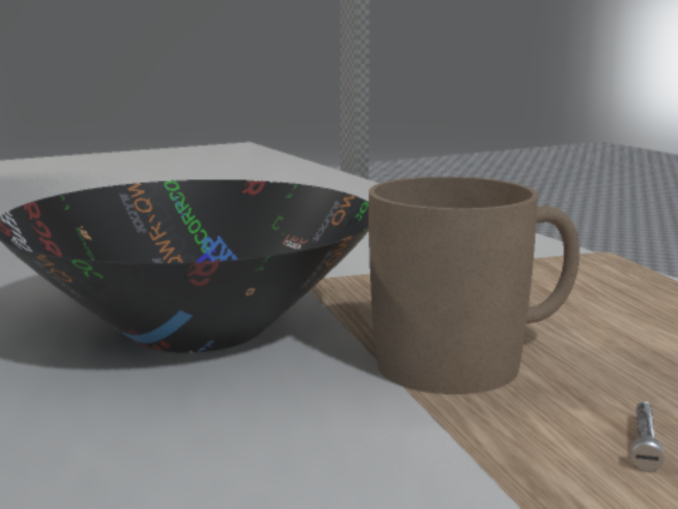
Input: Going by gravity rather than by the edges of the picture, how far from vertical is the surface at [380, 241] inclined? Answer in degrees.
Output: 1°.
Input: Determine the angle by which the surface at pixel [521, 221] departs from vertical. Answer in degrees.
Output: 0°.
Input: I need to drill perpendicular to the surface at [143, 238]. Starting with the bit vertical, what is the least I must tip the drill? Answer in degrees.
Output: 45°.
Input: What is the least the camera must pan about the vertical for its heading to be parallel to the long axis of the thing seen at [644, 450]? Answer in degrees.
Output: 16°.
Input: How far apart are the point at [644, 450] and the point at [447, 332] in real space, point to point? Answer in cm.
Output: 12.4 centimetres.
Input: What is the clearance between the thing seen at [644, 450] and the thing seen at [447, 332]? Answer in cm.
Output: 7.6 centimetres.
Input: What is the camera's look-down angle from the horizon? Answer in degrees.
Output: 15°.
